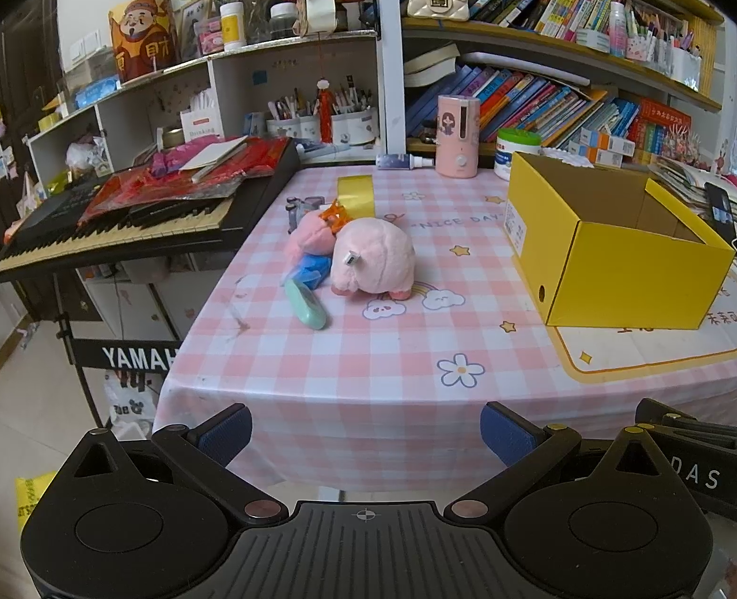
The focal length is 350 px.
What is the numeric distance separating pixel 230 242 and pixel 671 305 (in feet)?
2.001

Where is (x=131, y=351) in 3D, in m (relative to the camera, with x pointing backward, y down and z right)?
(-0.871, 0.144, -0.701)

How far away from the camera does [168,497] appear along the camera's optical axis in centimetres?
5.5

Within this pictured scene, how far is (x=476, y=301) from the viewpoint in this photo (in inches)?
14.10

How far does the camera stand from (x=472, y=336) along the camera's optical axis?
319 millimetres

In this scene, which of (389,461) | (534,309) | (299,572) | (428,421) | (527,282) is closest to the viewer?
(299,572)

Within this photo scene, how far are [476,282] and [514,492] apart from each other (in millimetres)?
340

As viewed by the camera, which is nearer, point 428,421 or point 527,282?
point 428,421

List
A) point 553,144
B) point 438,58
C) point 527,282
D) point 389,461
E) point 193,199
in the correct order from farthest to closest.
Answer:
point 553,144 > point 438,58 > point 193,199 > point 527,282 > point 389,461

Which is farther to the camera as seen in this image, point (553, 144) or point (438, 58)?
point (553, 144)

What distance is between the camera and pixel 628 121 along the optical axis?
0.654m

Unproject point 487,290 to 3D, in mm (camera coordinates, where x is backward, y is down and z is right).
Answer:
(-371, -10, 129)

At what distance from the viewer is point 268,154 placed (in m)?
0.635

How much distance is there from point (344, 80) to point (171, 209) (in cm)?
60.5

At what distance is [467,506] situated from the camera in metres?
0.058

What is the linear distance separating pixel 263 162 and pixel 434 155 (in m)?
0.370

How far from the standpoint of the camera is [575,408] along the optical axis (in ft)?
0.856

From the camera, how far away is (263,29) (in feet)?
2.098

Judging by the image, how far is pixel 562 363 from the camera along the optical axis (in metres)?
0.285

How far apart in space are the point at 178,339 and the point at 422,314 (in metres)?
1.158

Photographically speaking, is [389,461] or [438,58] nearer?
[389,461]

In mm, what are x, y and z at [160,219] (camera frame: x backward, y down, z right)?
(-539, -146, -366)

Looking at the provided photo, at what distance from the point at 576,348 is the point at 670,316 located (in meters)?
0.148
